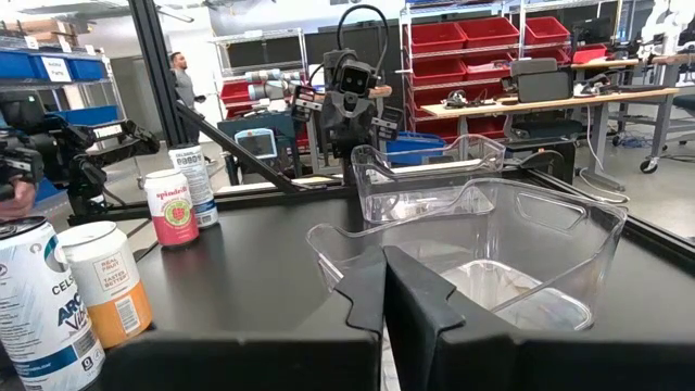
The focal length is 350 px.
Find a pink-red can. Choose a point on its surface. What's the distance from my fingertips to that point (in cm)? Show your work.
Where the fingertips would meet: pixel (382, 256), depth ≈ 10.9 cm
Pink-red can: pixel (169, 202), depth ≈ 58.1 cm
Forward = object depth - fingertip depth = 58.1 - 10.9 = 47.2 cm
Right of the fingertips ≈ -30.7 cm
Down from the fingertips ≈ -0.9 cm
Straight-line distance = √(forward² + right² + down²) = √(47.2² + (-30.7)² + (-0.9)²) = 56.3 cm
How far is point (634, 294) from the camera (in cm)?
37.1
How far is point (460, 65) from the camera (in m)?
3.232
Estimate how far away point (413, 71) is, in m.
3.236
